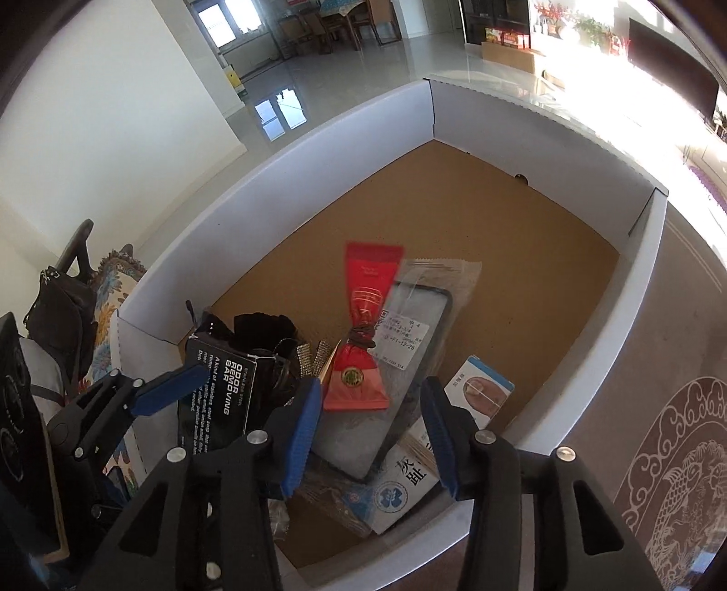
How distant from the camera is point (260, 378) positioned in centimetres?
17.0

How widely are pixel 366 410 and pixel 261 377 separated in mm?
74

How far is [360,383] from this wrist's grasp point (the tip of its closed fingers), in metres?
0.051

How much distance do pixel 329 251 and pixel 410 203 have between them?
10.7 cm

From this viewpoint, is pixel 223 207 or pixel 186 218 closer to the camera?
pixel 223 207

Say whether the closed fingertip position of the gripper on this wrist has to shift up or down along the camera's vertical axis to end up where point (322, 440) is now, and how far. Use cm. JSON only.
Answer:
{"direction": "down", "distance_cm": 6.1}

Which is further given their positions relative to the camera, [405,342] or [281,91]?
[281,91]

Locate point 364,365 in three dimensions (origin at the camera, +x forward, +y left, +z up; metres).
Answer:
(0.183, 0.002, -0.035)

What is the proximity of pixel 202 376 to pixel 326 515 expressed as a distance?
0.147 metres

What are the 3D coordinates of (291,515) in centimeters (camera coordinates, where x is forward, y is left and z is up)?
(18.8, 6.6, -17.5)

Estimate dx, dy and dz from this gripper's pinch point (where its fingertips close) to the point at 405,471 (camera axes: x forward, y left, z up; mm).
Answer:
(42, -25, -75)

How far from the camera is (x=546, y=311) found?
214 mm

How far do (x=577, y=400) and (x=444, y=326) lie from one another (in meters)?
0.116

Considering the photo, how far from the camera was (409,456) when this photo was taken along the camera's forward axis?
176 millimetres

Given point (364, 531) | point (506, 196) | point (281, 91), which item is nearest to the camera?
point (364, 531)

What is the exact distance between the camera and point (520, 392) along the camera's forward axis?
19.4cm

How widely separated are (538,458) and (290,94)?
124.80 inches

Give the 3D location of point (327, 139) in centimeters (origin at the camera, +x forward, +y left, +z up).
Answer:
(26.2, 4.4, 18.8)

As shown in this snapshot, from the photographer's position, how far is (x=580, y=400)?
97mm

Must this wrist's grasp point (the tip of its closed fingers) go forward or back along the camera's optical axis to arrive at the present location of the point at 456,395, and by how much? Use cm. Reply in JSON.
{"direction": "forward", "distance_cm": 5.6}

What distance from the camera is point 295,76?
245.6 cm

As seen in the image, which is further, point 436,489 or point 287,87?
point 287,87

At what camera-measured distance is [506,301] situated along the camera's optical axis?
8.97 inches

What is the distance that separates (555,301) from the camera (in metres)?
0.215

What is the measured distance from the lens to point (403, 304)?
0.224 m

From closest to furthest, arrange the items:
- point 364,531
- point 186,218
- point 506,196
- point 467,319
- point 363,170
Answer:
point 364,531 → point 467,319 → point 506,196 → point 363,170 → point 186,218

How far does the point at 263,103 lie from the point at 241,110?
0.329 meters
